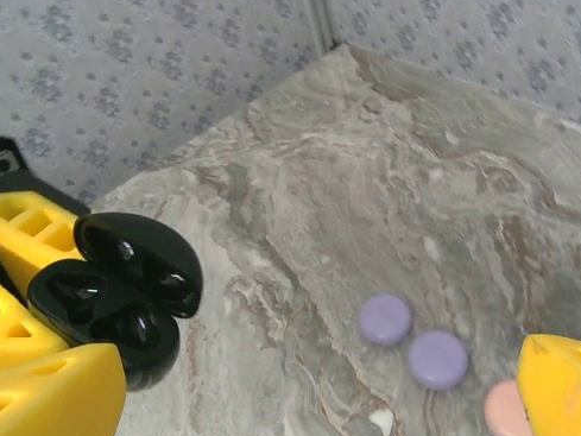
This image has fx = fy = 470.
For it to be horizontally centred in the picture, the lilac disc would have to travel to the left.
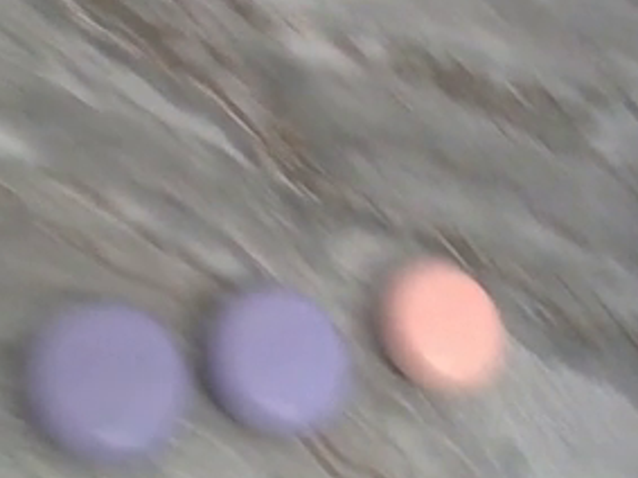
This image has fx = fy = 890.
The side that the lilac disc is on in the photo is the left.
